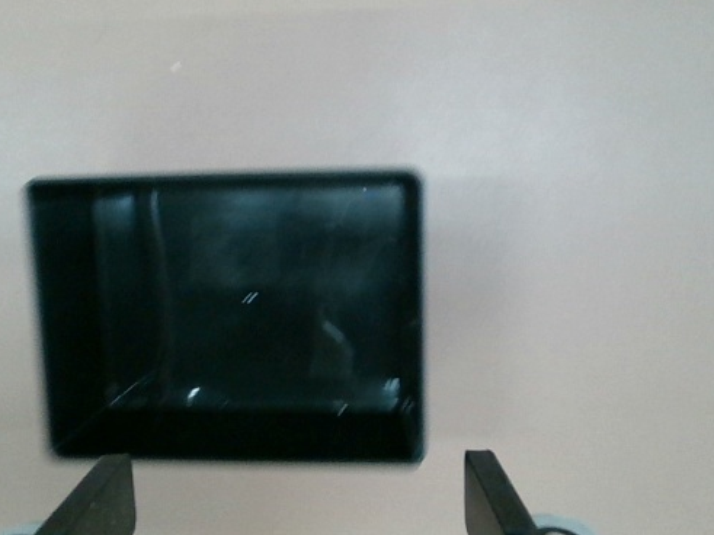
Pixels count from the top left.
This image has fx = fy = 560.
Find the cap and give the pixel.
Not in view
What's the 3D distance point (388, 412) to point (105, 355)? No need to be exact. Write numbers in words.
Twenty-nine centimetres
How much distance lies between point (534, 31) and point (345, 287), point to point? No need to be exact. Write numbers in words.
Twenty-eight centimetres
